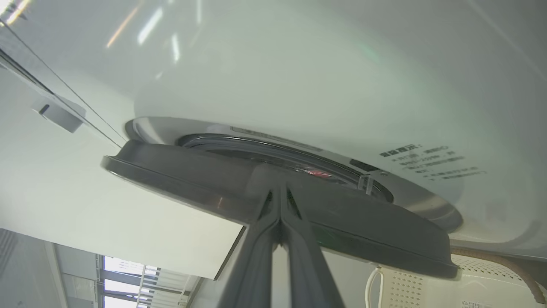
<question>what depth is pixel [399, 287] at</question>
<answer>18 inches.</answer>
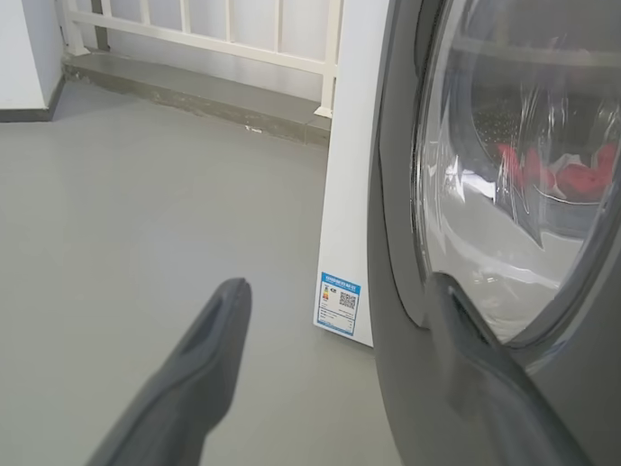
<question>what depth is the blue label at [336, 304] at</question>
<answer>26 inches.</answer>
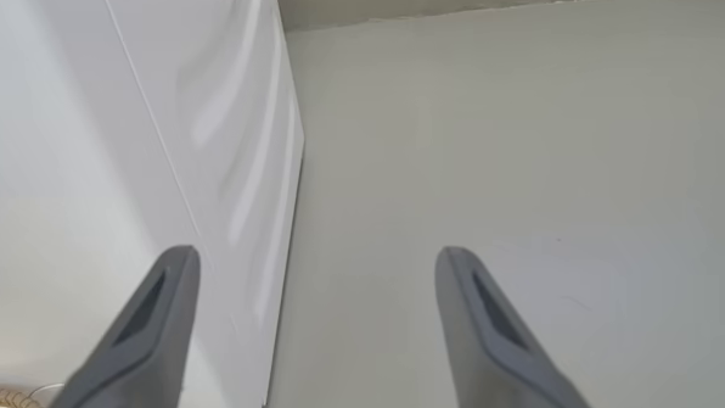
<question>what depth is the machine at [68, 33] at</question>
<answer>9 inches.</answer>
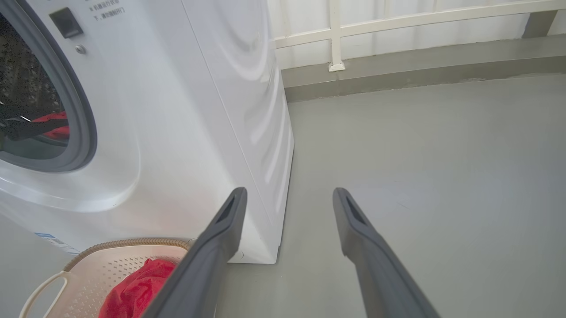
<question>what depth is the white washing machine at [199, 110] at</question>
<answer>8 inches.</answer>
